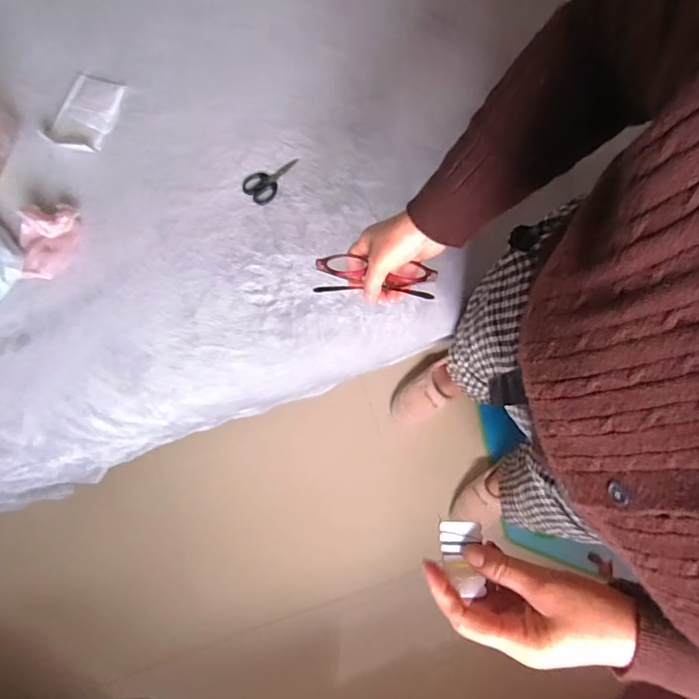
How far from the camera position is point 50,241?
2.704ft

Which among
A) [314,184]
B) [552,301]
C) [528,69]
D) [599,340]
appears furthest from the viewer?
[314,184]

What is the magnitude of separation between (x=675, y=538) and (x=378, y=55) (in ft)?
3.197

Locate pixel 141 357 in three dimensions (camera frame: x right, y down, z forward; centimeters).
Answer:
(-35.2, 1.4, 79.4)

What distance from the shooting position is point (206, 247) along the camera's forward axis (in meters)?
0.841

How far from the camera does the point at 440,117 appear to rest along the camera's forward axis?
0.879 metres

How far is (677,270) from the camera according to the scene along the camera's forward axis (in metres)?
0.187

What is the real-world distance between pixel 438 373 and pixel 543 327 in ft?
3.385

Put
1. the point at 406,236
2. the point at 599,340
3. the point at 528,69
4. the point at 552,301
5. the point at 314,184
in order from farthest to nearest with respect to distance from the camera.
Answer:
the point at 314,184, the point at 406,236, the point at 528,69, the point at 552,301, the point at 599,340

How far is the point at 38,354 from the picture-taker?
0.803m

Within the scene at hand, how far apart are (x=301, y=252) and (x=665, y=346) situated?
68.5 cm

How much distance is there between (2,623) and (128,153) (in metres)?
1.446

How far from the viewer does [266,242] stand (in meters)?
0.837

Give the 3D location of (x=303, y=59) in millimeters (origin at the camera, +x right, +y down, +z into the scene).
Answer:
(-91, -575, 931)

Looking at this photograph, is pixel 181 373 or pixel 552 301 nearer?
pixel 552 301

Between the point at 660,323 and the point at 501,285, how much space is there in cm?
34.5

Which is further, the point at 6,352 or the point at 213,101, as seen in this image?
the point at 213,101

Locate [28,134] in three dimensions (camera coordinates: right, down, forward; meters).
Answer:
(-0.611, -0.408, 0.892)

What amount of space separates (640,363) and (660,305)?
30 millimetres

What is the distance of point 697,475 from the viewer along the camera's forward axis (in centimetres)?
20.9

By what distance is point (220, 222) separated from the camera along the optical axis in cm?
85.7

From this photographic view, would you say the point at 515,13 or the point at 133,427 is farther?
the point at 515,13

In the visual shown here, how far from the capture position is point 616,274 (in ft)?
0.696
